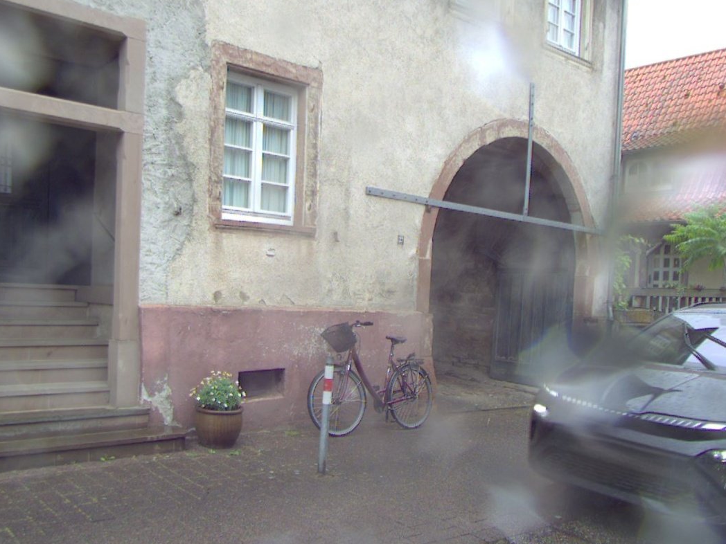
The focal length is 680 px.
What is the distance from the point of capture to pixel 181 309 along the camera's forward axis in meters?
6.25

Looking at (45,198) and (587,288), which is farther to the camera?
(587,288)

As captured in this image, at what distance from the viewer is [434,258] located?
44.7ft

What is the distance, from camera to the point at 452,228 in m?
13.3

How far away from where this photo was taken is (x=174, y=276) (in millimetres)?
6276

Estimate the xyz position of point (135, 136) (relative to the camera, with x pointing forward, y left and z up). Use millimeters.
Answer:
(5987, 2040, 1161)

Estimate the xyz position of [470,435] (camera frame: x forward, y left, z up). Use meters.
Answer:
(7.41, -1.13, -1.69)

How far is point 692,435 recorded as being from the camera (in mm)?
4955

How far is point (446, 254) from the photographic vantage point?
528 inches

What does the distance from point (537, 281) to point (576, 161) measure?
6.46 feet

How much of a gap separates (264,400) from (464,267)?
6.99m

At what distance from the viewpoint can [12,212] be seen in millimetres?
6995

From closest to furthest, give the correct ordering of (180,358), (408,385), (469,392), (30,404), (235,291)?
(30,404) → (180,358) → (235,291) → (408,385) → (469,392)

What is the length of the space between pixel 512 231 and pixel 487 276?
1003 mm

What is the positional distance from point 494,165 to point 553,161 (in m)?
2.10

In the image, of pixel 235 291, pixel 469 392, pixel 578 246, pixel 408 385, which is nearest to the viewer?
pixel 235 291

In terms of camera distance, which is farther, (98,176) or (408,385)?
(408,385)

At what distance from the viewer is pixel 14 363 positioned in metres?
5.72

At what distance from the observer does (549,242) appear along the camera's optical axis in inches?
461

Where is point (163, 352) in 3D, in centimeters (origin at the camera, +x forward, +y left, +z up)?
(615, 186, -72)

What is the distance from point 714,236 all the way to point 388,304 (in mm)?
8130

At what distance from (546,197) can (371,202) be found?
4946mm

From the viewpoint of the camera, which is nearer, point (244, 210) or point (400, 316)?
point (244, 210)
